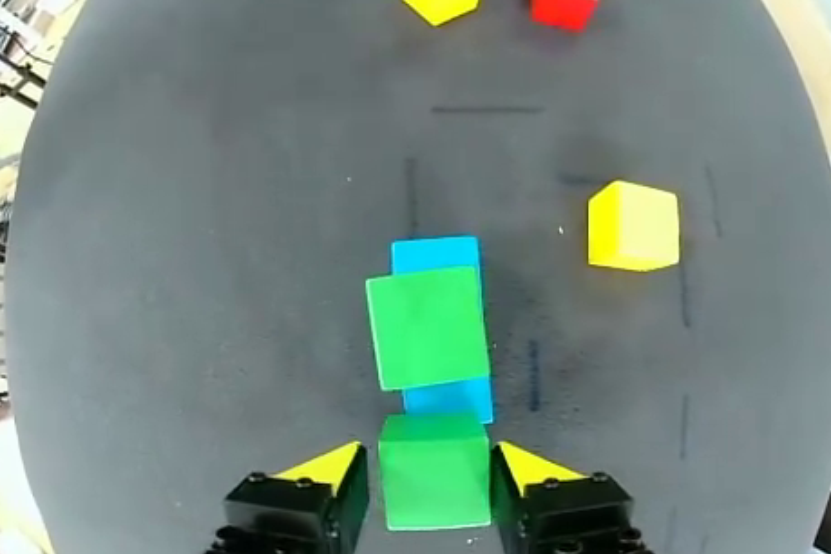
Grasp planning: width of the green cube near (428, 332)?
2.8 cm
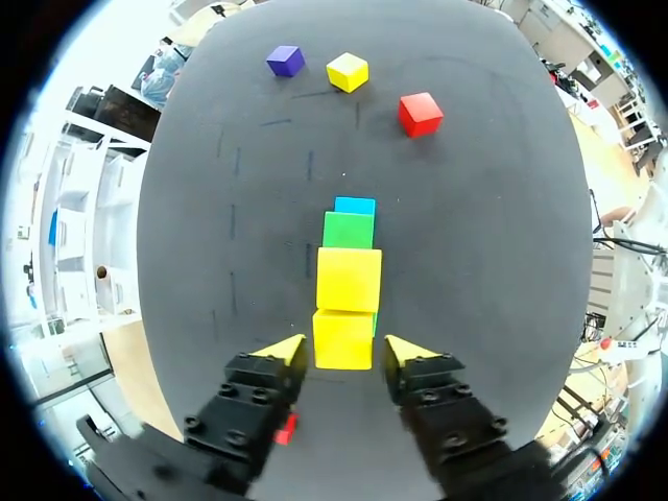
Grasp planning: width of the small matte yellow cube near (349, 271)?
3.0 cm
